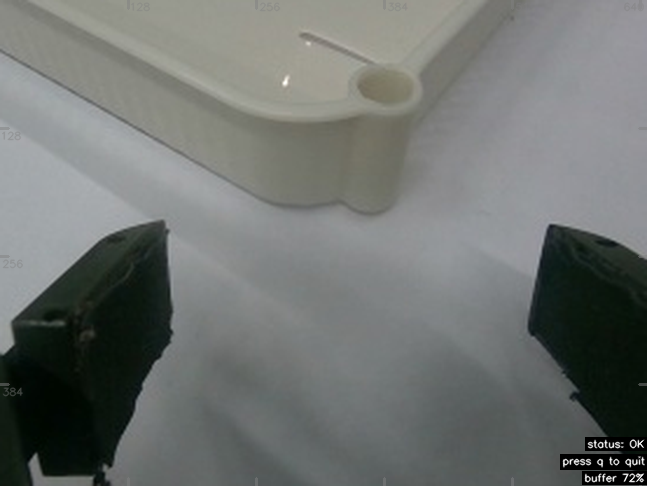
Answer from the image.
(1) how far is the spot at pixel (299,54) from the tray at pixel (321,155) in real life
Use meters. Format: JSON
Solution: {"value_m": 0.073}
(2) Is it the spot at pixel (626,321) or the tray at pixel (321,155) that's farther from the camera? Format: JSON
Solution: {"value": "tray at pixel (321,155)"}
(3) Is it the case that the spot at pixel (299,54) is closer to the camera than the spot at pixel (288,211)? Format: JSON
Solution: {"value": false}
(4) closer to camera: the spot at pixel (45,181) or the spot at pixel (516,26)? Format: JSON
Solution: {"value": "spot at pixel (45,181)"}
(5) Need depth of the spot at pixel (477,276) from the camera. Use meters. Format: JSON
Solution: {"value_m": 0.126}
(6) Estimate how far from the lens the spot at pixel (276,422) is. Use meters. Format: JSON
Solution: {"value_m": 0.104}
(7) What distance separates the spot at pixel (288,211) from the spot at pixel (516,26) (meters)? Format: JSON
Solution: {"value_m": 0.119}
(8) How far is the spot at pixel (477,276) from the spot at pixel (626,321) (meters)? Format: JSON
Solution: {"value_m": 0.053}
